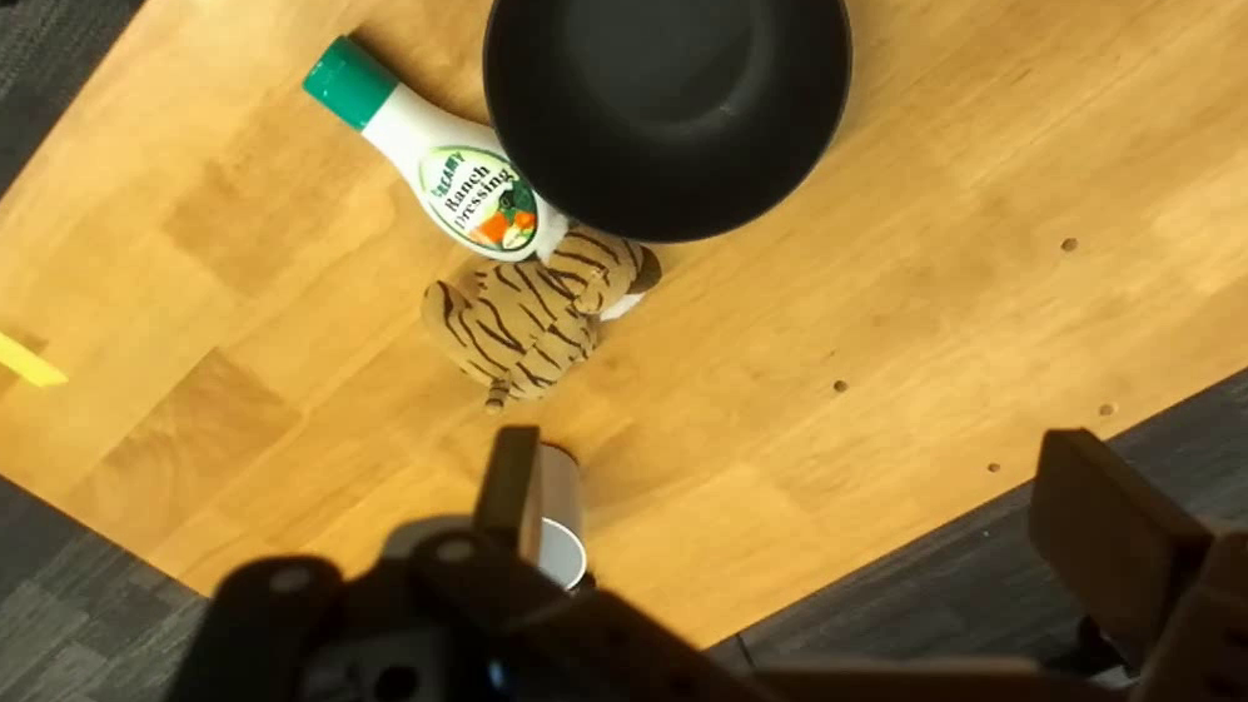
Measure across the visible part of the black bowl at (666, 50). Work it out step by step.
Actual size ≈ 17.3 cm
Edge pixels: (483, 75), (851, 75)
Size in pixels = 851 - 483 = 368 px
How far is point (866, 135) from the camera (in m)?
0.506
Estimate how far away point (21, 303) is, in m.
0.606
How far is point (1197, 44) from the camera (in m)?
0.468
